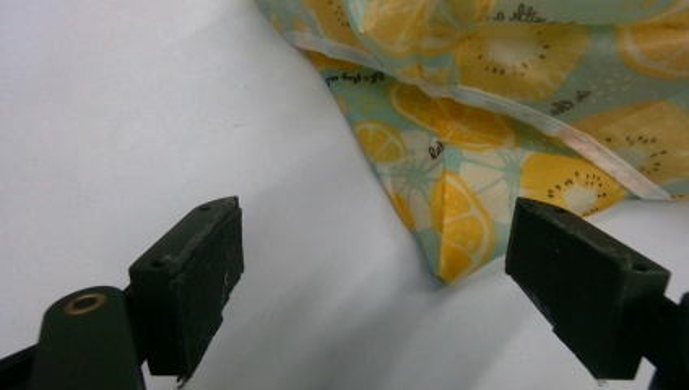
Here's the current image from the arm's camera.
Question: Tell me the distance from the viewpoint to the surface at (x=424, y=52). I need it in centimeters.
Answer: Maybe 12.1 centimeters.

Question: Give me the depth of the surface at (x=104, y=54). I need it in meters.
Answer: Looks like 0.177 meters.

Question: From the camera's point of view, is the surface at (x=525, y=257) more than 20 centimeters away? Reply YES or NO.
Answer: NO.

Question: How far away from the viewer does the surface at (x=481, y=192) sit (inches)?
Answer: Depth: 5.0 inches.

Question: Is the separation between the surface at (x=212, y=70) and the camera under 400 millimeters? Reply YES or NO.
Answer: YES.

